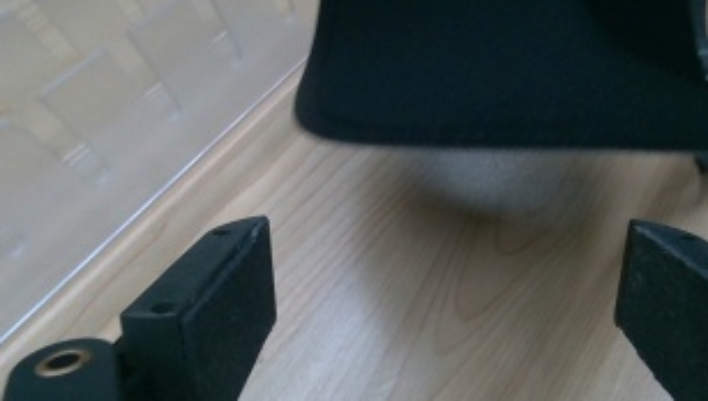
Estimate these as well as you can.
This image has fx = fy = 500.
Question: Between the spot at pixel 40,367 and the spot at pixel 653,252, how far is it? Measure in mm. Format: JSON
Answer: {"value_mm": 95}

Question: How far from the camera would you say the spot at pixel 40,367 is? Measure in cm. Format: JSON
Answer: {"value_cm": 6.4}

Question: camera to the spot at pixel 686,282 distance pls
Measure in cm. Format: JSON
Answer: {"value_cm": 7.6}

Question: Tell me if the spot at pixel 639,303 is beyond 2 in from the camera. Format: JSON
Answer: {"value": true}

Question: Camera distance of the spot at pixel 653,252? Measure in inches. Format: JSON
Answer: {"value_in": 3.3}

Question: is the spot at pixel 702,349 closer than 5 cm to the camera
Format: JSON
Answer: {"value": false}

